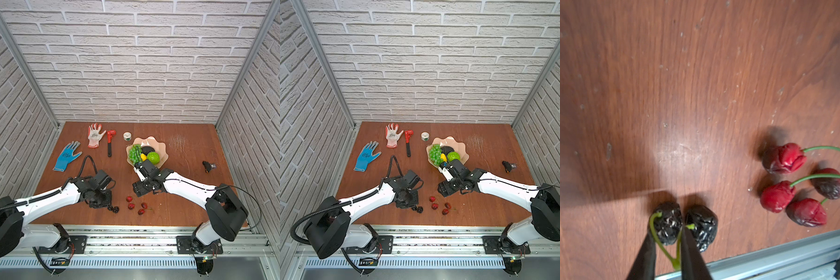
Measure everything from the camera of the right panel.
Depth of the metal rail at (788, 250) from the viewer (mm)? Tell me briefly.
Measured from the camera, the metal rail at (788, 250) is 244 mm away.

What depth would a depth sensor at the camera report for the spot at pixel (599, 145) (mm)? Tell me briefly.
From the viewpoint of this photo, the spot at pixel (599, 145) is 87 mm away.

What's the range from the camera to the spot at pixel (838, 39) (mm)? Tell me briefly.
The spot at pixel (838, 39) is at a depth of 144 mm.

what is distance of the spot at pixel (656, 240) to the camera
I need it in mm. Tell me briefly.
The spot at pixel (656, 240) lies at roughly 98 mm from the camera.

